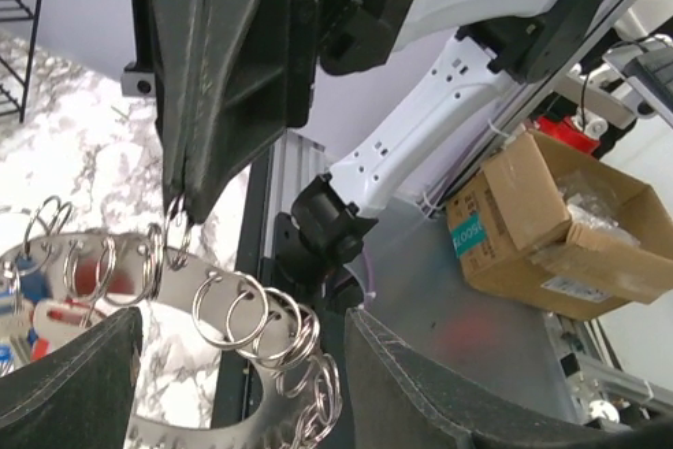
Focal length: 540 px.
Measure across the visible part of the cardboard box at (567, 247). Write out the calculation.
True span ≈ 24.7 cm
Endpoints: (540, 306), (606, 166)
Apparent span = √((606 − 540)² + (306 − 166)²) = 155 px
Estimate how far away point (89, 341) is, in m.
0.11
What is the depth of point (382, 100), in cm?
84.1
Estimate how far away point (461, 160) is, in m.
0.87
